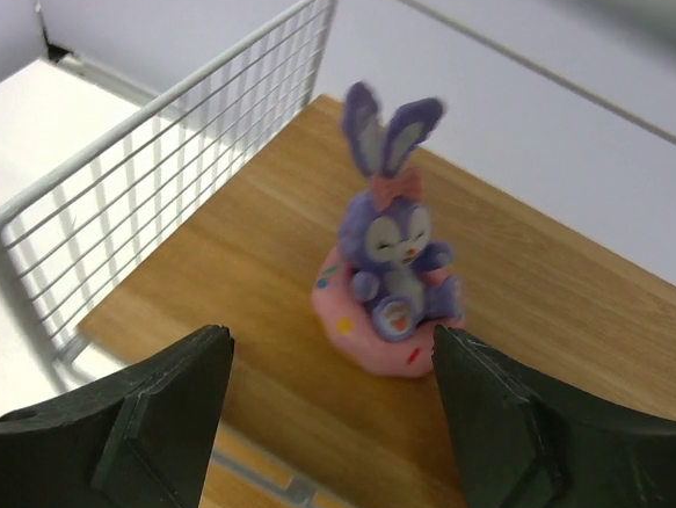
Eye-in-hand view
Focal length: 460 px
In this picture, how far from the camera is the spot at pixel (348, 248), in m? 0.16 m.
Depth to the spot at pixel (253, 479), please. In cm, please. 15 cm or so.
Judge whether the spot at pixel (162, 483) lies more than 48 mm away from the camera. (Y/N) Y.
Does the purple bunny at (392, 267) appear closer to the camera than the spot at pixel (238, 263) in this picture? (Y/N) Y.
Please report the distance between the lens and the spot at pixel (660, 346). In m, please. Its depth is about 0.22 m.
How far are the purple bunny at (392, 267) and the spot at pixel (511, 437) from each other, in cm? About 8 cm.
